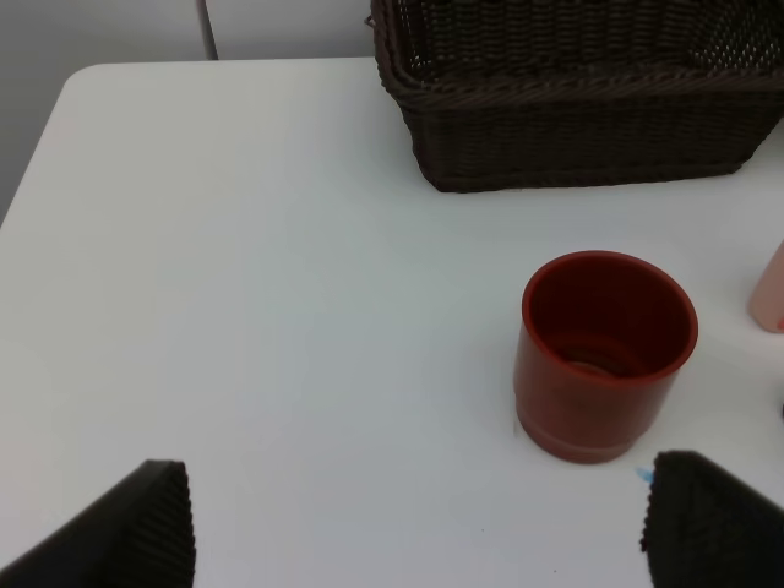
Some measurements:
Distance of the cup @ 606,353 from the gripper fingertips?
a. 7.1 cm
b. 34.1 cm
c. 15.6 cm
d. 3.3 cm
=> b
